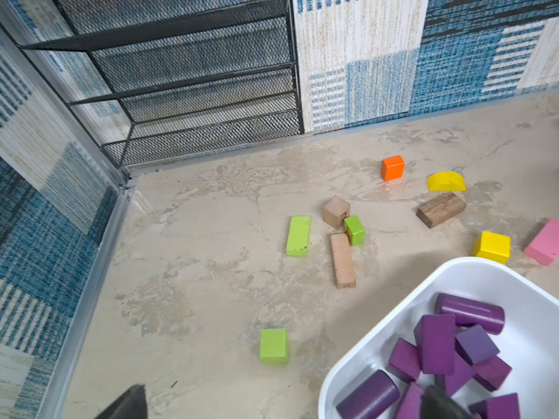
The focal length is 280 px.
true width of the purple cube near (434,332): 3.4 cm
